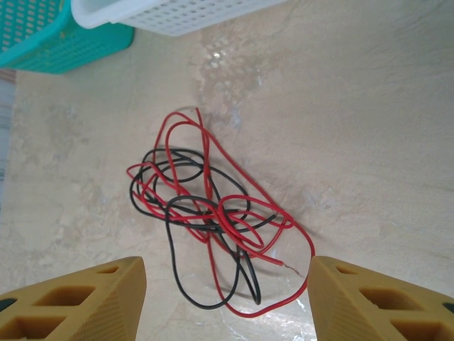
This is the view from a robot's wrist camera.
Current distance from fingertips to the teal basket near (41, 38), in centimeters? Just the number.
Answer: 33.6
How far are you from the white basket near (174, 18)? Measure from the fingertips. Give it in centimeters. Just the number.
Answer: 25.5
